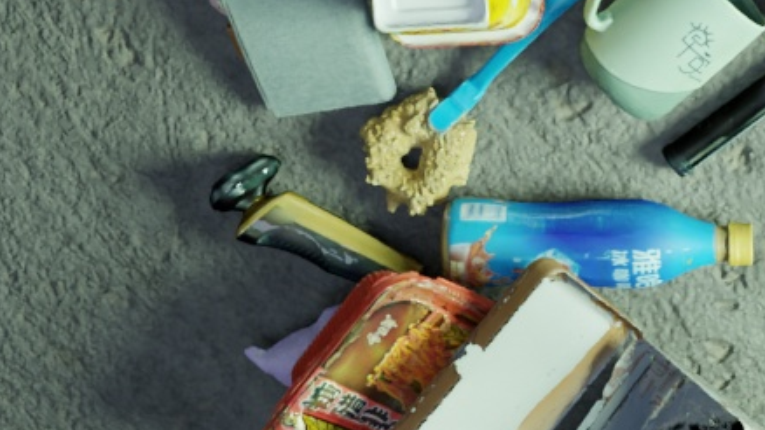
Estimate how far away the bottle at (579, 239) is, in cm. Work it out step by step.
Edges: (441, 243), (754, 243)
Real size: about 22.3 cm
Apparent size = 754 - 441 = 313 px
Focal length: about 1600 px
Distance from the camera = focal length * real size / apparent size = 1600 * 22.3 / 313 = 114.0 cm
